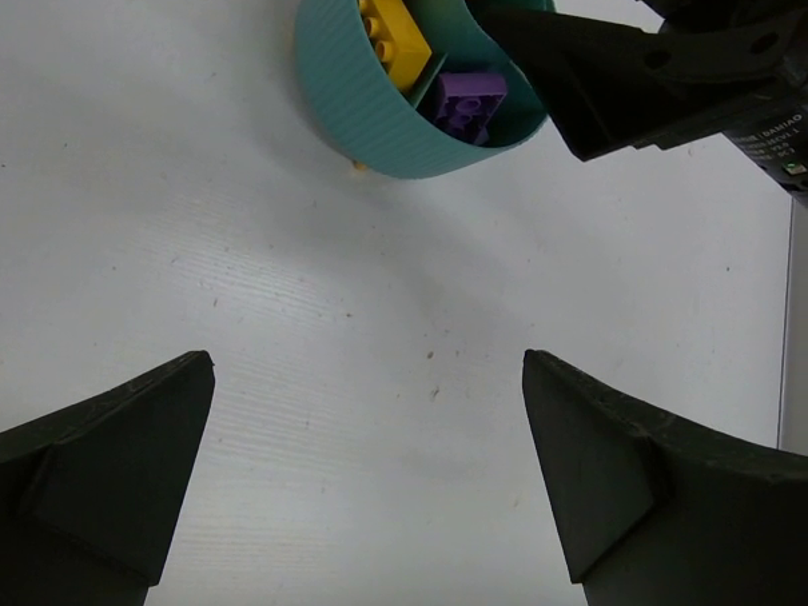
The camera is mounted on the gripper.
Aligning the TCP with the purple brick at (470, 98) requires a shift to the right.
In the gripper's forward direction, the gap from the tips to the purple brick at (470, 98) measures 16 centimetres.
